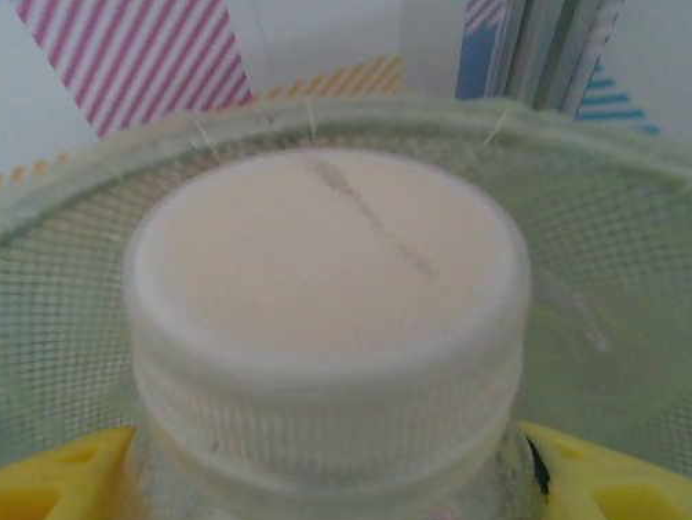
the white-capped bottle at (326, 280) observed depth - 0.068 meters.
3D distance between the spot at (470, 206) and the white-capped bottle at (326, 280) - 0.026 meters.
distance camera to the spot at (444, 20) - 0.299 meters.
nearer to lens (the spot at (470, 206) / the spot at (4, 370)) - The spot at (470, 206).
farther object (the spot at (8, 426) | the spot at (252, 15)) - The spot at (252, 15).
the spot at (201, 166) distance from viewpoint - 0.130 meters.
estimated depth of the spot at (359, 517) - 0.062 meters.
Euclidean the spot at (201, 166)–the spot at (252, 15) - 0.161 meters.
